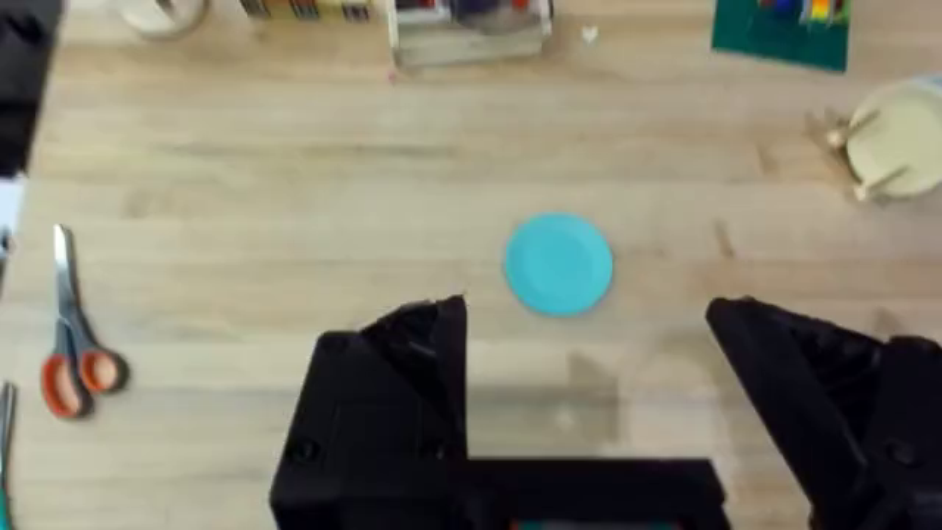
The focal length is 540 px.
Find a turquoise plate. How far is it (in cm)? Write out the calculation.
Position in the image: (558, 265)
Edges: (505, 264), (613, 264)
Size in pixels = 613 - 505 = 108 px
Physical size ≈ 11.5 cm
Depth = focal length · physical size / size in pixels = 540 · 11.5 / 108 = 57.5 cm
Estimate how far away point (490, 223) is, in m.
0.59
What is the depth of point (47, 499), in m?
0.52
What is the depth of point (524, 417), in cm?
54.3
